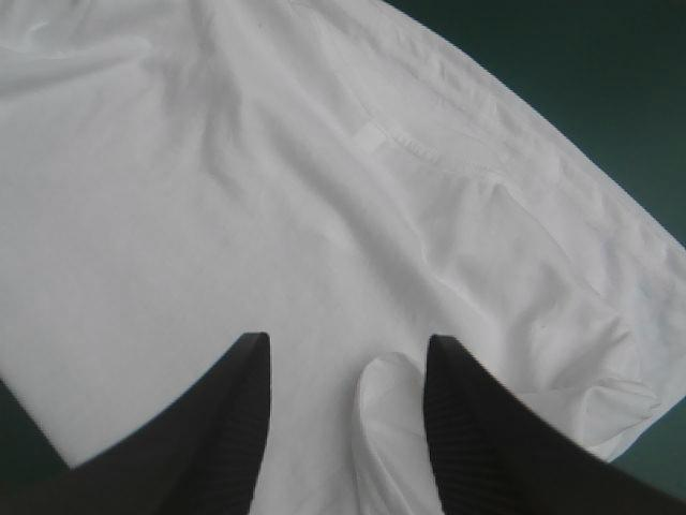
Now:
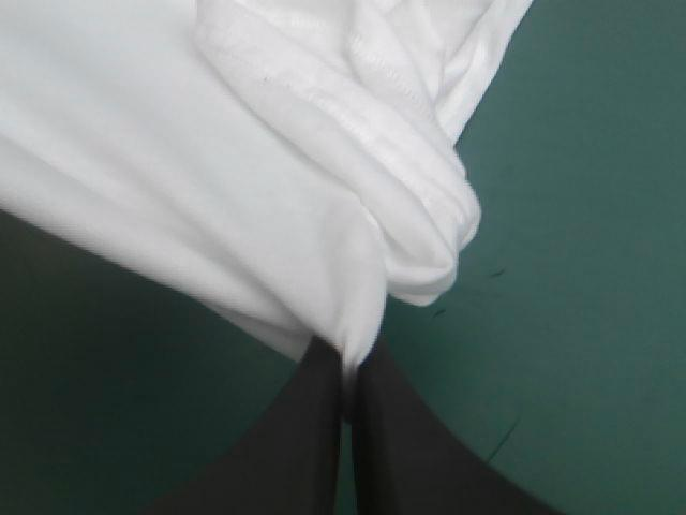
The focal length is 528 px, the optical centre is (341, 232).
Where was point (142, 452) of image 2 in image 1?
out of view
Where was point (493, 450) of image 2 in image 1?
out of view
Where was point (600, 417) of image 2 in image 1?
out of view
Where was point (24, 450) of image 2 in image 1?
out of view
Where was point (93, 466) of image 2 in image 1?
out of view
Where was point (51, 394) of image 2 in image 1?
out of view
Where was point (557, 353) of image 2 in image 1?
out of view
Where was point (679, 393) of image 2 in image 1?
out of view
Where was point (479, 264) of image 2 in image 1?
out of view
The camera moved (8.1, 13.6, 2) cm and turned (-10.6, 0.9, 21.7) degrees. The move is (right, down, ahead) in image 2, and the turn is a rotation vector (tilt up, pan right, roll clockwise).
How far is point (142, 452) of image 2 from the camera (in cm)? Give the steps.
In image 1: out of view, so can't triangulate
Depth ≈ 25.0 cm
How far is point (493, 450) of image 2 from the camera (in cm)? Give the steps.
In image 1: out of view, so can't triangulate
Depth ≈ 24.3 cm
